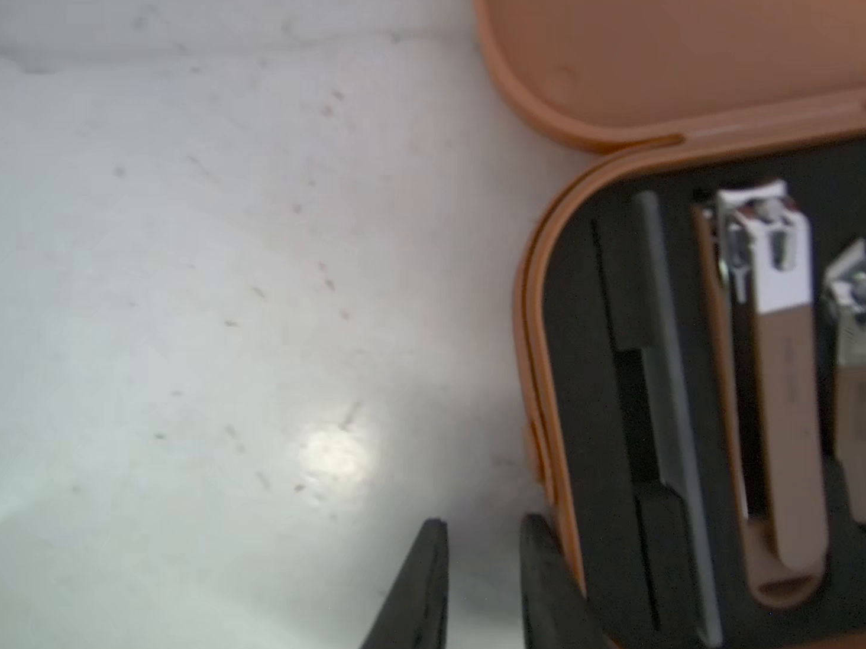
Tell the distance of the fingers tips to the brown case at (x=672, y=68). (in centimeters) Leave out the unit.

11.1

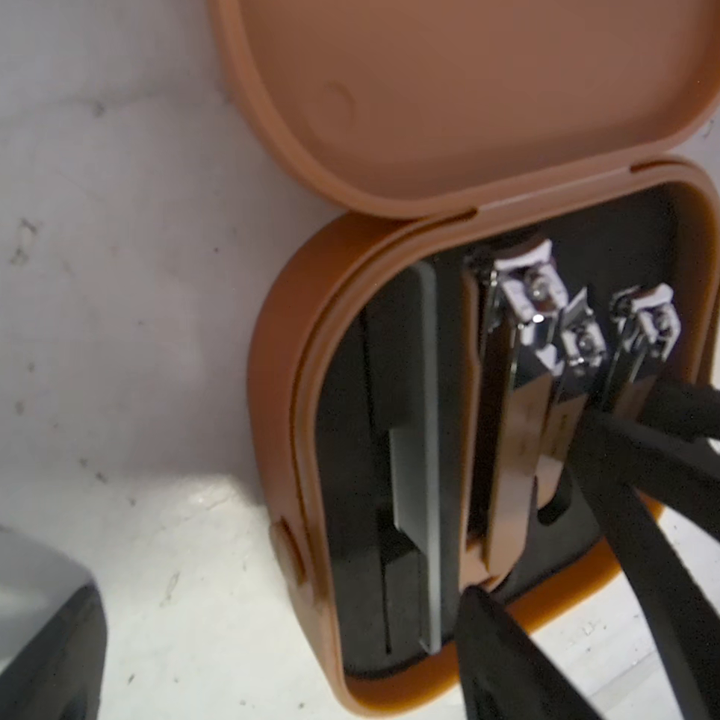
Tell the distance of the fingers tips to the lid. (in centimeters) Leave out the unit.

9.8

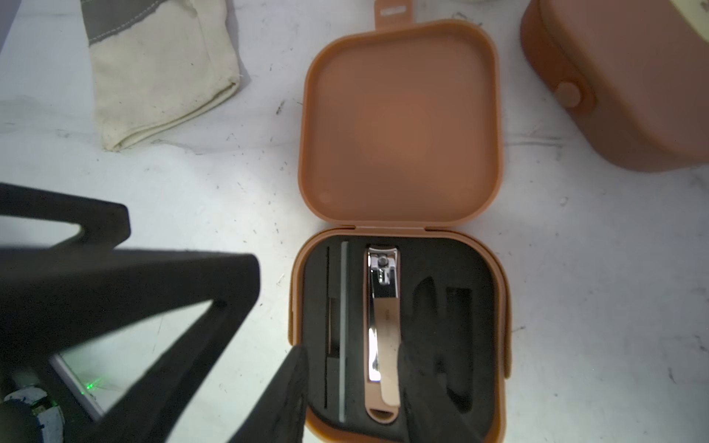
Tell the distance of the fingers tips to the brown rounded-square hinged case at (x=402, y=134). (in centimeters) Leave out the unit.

10.7

